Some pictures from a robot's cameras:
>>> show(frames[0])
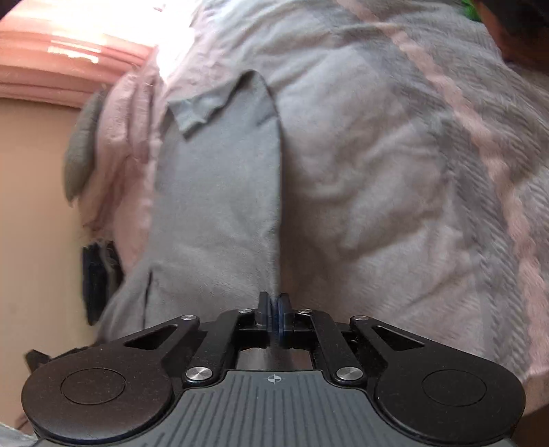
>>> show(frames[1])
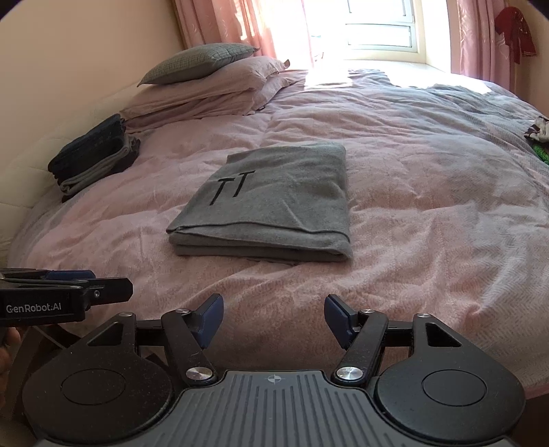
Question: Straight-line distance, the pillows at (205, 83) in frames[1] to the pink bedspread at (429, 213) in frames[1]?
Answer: Approximately 916mm.

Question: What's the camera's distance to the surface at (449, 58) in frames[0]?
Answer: Approximately 186mm.

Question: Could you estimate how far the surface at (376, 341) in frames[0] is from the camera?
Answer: Approximately 72mm.

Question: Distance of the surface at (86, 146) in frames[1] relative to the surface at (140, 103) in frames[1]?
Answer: Approximately 437mm.

